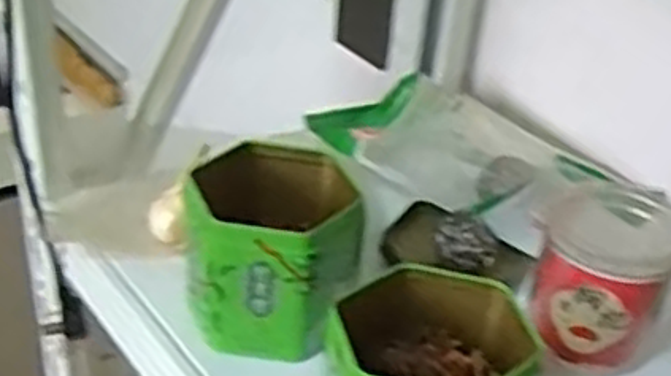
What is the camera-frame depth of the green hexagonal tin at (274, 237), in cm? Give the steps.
Edges: (275, 142), (275, 361)
Real span across the line of sight: about 13.1 cm
Apparent span = 361 - 142 = 219 px
Focal length: about 960 px
Distance = focal length * real span / apparent span = 960 * 13.1 / 219 = 57.4 cm
